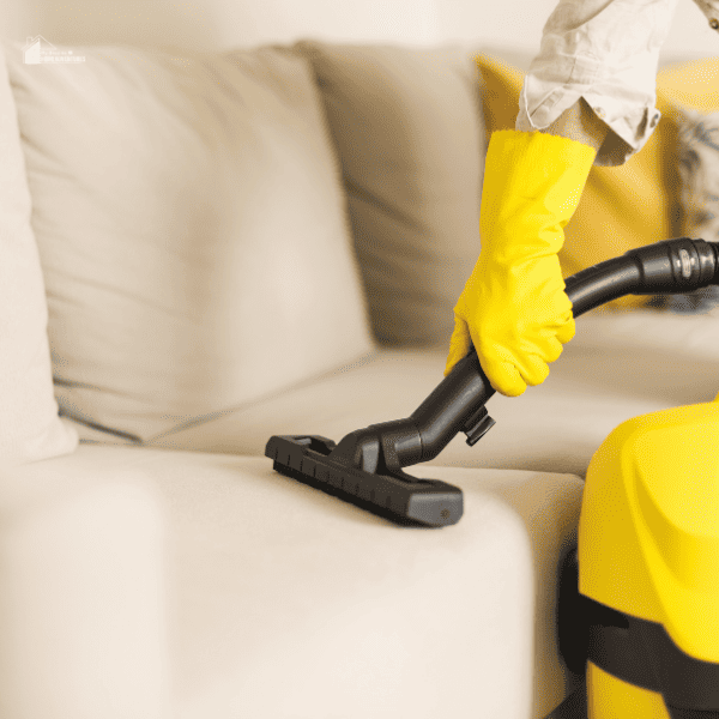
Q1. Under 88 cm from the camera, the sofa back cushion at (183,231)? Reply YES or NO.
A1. NO

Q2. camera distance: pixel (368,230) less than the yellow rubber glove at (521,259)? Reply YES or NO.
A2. NO

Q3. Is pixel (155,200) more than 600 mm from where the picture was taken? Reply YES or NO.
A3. YES

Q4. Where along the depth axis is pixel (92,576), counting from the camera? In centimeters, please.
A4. The camera is 70.3 cm from pixel (92,576).

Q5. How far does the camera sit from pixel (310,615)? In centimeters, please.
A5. It's about 89.9 cm away.

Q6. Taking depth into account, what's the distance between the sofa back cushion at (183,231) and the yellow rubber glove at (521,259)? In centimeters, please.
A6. Around 39.3 cm, point to point.

